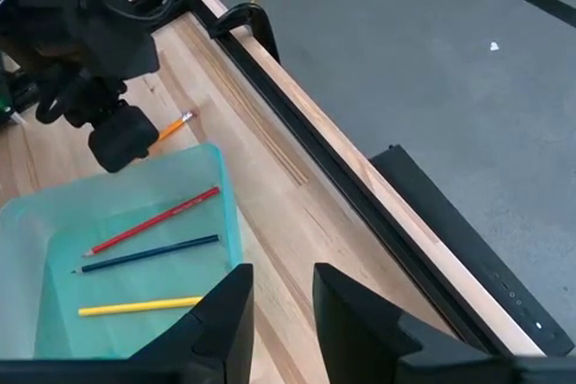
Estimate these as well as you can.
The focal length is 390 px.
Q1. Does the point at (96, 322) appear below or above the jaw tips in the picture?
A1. Below

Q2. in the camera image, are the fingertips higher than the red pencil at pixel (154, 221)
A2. No

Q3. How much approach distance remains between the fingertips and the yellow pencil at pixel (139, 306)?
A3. Approximately 24.2 centimeters

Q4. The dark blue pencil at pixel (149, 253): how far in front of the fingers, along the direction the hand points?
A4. Approximately 28.6 centimeters

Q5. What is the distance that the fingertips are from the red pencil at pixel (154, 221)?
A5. Approximately 35.4 centimeters

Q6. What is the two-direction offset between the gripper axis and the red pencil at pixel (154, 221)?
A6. 12.1 centimeters to the left, 10.8 centimeters down

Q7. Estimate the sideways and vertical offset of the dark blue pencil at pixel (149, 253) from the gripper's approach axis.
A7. 12.4 centimeters to the left, 13.4 centimeters down

